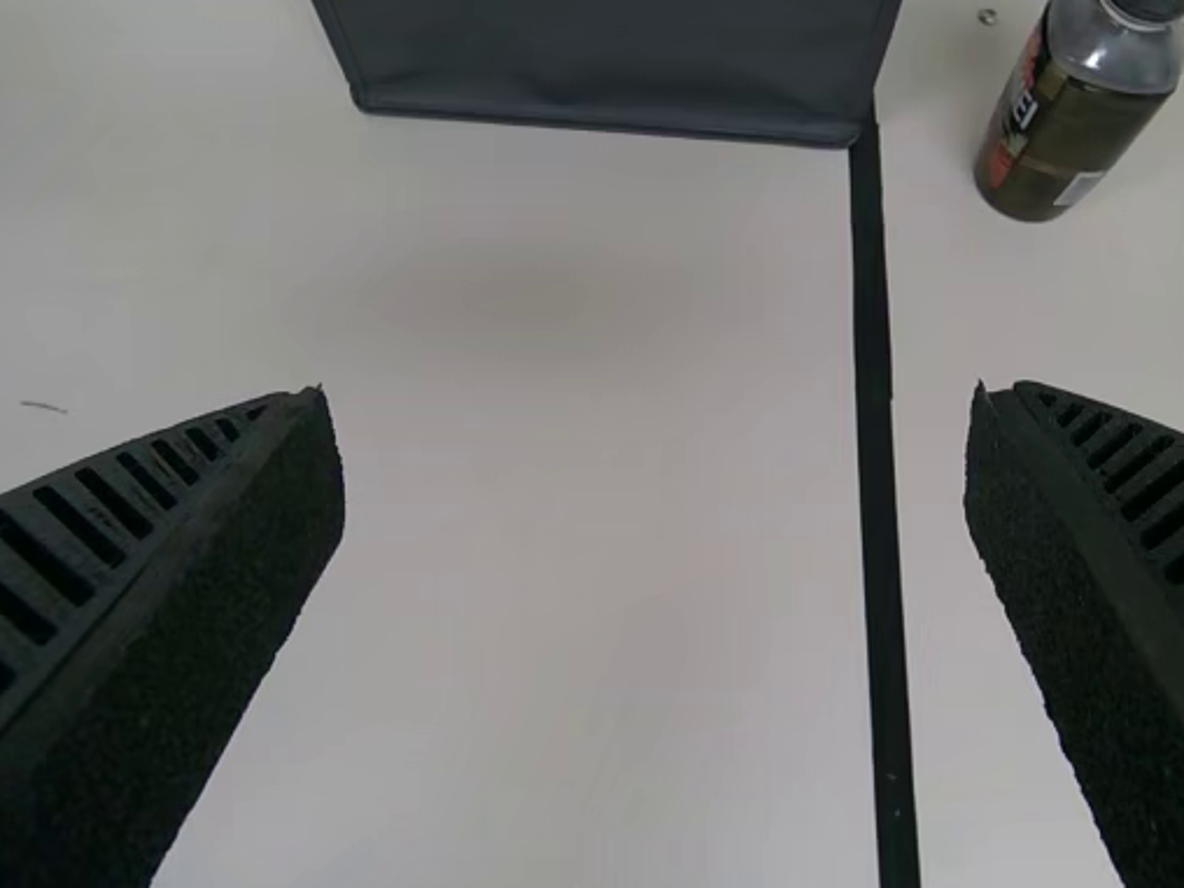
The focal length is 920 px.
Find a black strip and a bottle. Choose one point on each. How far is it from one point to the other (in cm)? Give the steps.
Black strip: at (865, 166), depth: about 53.9 cm
Bottle: at (1103, 57), depth: about 42.3 cm
Difference across the image: about 9.7 cm
Depth difference = 53.9 - 42.3 = 11.6 cm
Total distance = sqrt(difference across the image^2 + depth difference^2) = sqrt(9.7^2 + 11.6^2) = 15.1 cm
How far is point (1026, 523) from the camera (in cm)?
9.5
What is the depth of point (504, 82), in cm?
51.4
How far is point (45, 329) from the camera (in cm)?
45.9
